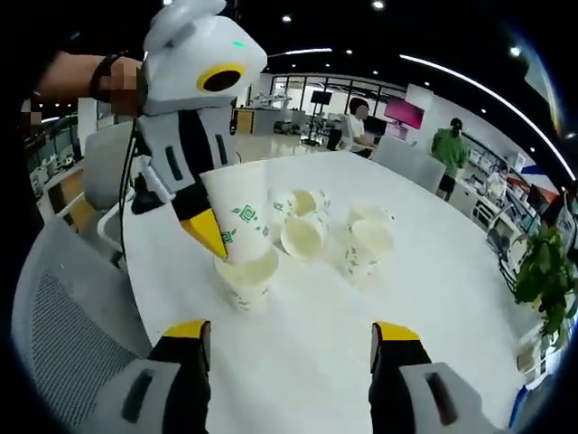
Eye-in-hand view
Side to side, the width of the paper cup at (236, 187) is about 4.3 centimeters.
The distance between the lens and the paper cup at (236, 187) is 13.6 centimeters.
